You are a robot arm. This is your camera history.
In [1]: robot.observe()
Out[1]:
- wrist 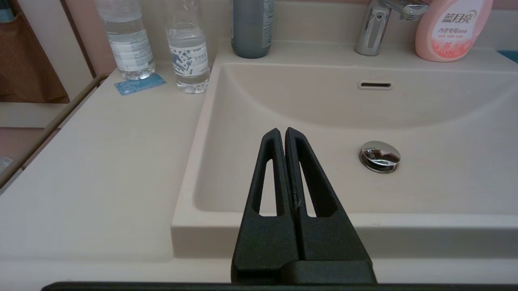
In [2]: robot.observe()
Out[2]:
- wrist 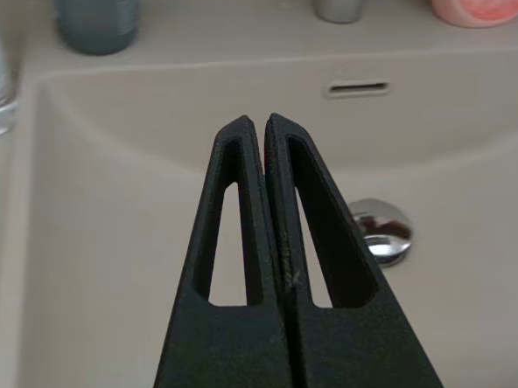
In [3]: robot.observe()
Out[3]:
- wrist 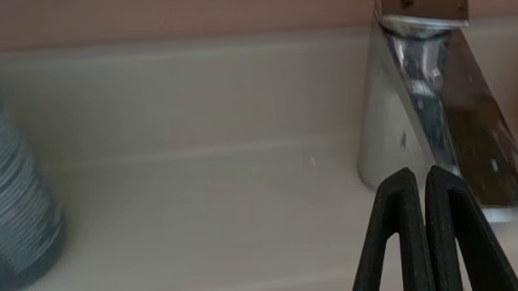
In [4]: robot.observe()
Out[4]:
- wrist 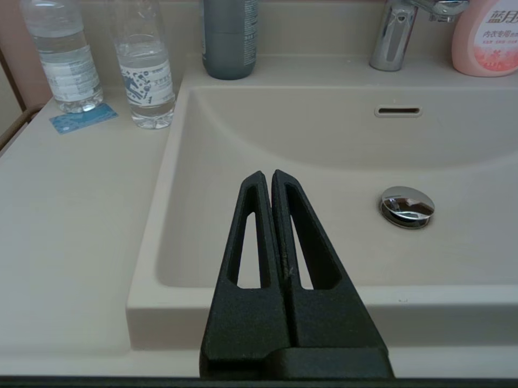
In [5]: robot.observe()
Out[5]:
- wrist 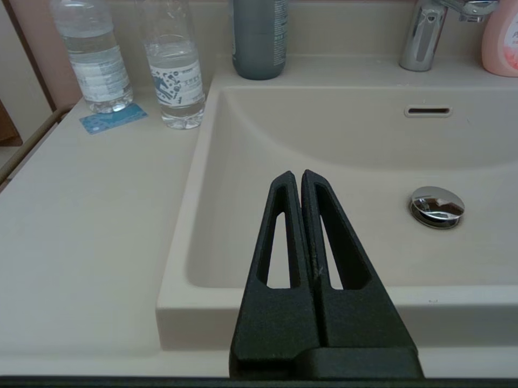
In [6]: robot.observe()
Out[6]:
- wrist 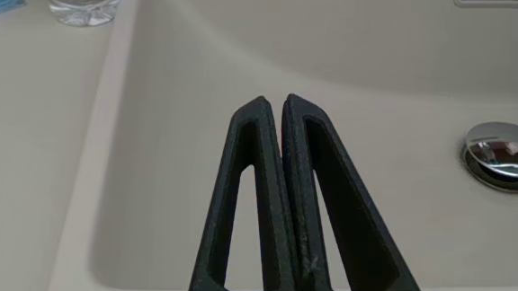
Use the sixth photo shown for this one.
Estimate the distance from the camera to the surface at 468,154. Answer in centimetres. Somewhere near 46.2 cm.
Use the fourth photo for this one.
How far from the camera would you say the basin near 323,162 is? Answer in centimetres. It's roughly 51.4 cm from the lens.
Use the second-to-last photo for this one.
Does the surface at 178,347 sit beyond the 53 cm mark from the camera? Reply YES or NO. NO
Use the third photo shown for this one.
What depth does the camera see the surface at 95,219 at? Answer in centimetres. Somewhere near 35.3 cm.
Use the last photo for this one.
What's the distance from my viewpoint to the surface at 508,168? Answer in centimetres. Estimated at 45.0 cm.
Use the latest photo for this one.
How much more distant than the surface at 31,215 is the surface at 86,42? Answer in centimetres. The surface at 86,42 sits 12.8 cm further back.
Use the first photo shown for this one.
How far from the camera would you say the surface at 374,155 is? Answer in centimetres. About 45.5 cm from the camera.
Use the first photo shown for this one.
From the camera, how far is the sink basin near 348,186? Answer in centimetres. 41.4 cm.
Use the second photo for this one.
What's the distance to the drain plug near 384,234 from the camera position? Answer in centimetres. About 51.6 cm from the camera.
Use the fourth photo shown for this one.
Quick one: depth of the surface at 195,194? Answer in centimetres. Its depth is about 34.6 cm.
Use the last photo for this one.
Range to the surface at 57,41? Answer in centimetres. 44.7 cm, roughly.
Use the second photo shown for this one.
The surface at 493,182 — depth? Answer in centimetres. Maybe 57.1 cm.
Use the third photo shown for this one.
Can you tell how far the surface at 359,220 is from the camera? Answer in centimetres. Roughly 33.5 cm.
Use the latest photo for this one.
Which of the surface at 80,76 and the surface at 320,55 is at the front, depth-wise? Closer: the surface at 80,76
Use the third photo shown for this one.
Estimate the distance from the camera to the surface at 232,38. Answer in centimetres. The surface at 232,38 sits about 33.5 cm away.
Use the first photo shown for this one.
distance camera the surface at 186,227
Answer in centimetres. I'd say 21.6 cm.
